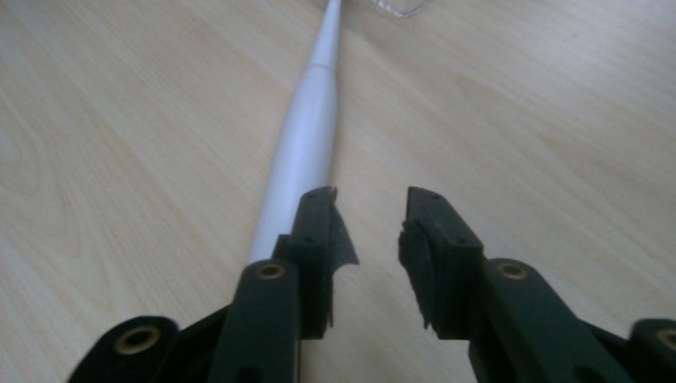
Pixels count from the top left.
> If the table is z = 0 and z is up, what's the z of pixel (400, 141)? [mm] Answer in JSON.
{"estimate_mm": 0}
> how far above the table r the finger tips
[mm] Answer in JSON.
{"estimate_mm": 40}
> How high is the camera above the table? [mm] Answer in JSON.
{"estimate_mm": 147}
